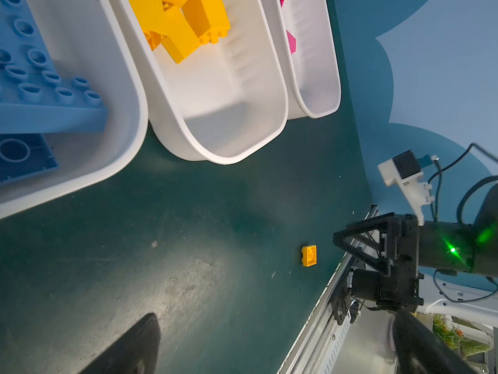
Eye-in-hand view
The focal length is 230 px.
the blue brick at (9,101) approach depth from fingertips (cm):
7.1
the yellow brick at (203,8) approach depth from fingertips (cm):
21.9
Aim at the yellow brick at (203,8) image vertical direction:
up
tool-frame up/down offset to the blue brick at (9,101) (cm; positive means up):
+6.8
